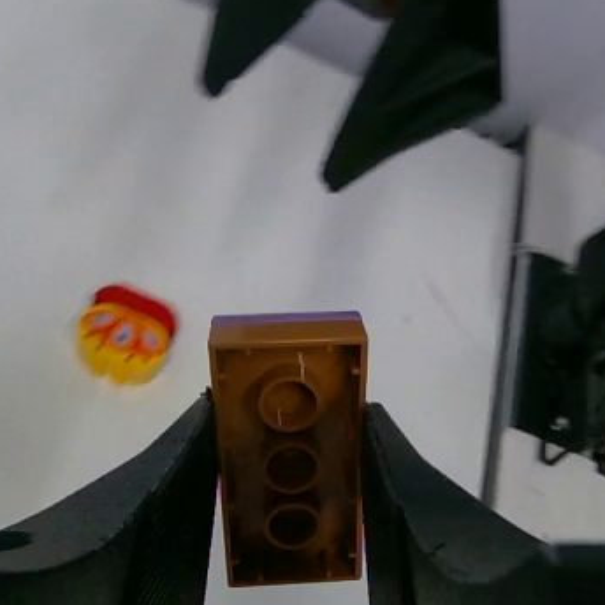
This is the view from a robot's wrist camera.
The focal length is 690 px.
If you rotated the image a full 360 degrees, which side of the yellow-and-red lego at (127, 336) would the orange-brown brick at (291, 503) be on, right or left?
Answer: Right
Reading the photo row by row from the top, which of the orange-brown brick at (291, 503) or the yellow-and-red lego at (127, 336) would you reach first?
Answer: The yellow-and-red lego
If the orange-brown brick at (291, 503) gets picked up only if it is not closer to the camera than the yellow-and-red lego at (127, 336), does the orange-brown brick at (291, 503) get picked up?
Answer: No
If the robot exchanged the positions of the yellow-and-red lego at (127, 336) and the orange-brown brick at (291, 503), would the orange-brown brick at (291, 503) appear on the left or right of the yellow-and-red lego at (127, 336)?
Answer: Left
